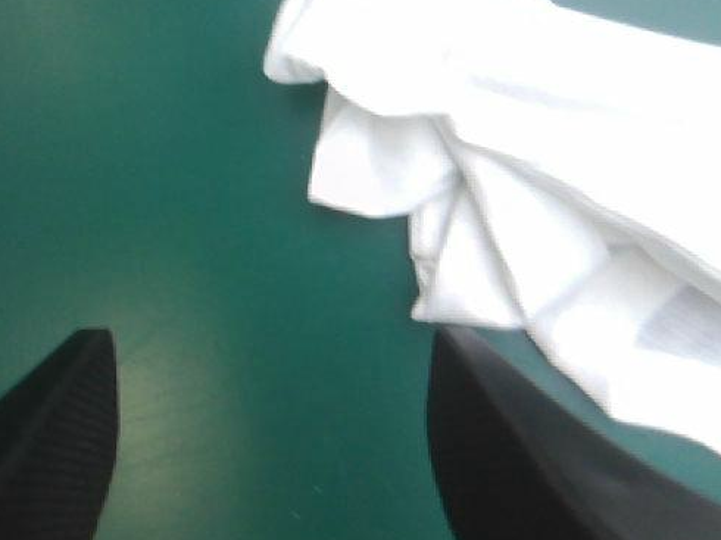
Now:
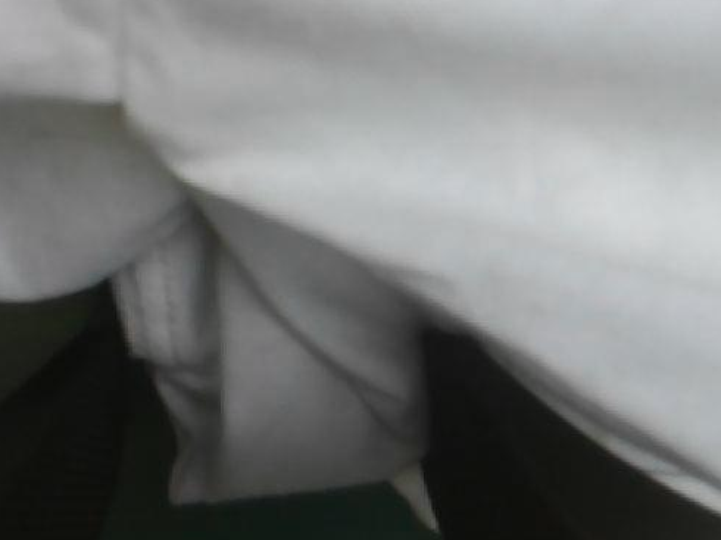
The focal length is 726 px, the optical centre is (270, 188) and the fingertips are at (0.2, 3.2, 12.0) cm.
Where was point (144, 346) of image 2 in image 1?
[418, 246]
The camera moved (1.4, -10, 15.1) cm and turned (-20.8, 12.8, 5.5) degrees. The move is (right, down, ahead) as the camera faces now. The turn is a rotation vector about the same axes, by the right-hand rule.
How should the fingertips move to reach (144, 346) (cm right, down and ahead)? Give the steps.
Same point in image 1: (418, 246)
Lens distortion: small
Without the rotation = (418, 246) rotated by (20.8, -12.8, -5.5) degrees = (247, -30)
Parallax in y = -30 - 346 = -376 px
Pixels from centre = -30 - 188 = -218 px
Depth = (focal length * move down - pixels from centre * move ahead) / parallax = (726 * (-10) - (-218) * 15.1) / (-376) = (-7260 - (-3291.8)) / (-376) = -3968.2 / (-376) = 10.6 cm
Right of the camera = (x - centre x) * depth / focal length = (144 - 270) * 10.6 / 726 = -1.8 cm
Down from the camera = (y - centre y) * depth / focal length = (346 - 188) * 10.6 / 726 = 2.3 cm
From the fingertips = (right, down, depth) - fingertips = (-1.8, 2.3, 10.6) - (0.2, 3.2, 12.0) = (-2.0, -0.9, -1.4) cm
Would the fingertips close on that exact spot? maybe
